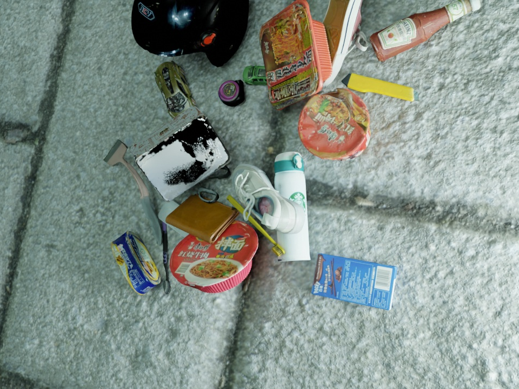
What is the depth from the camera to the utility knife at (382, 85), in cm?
100.7
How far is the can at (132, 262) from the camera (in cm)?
115.0
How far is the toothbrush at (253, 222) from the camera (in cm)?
102.7
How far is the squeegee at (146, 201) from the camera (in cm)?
115.5
